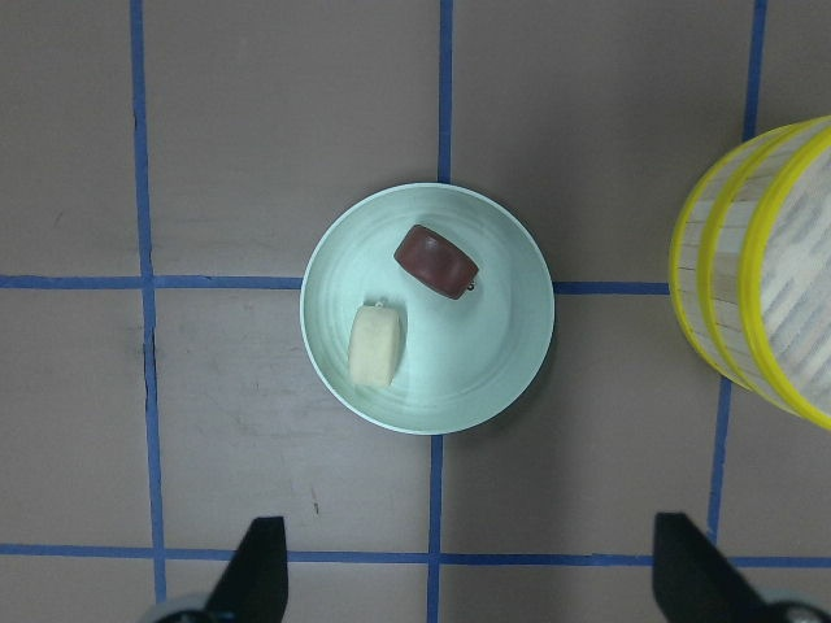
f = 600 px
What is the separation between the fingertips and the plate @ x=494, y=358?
34 cm, roughly.
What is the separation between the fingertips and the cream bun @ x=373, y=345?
30 cm, roughly.
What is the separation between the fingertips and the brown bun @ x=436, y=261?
30 cm, roughly.
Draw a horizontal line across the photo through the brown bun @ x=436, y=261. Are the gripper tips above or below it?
The gripper tips appear below the brown bun @ x=436, y=261 in the photo.
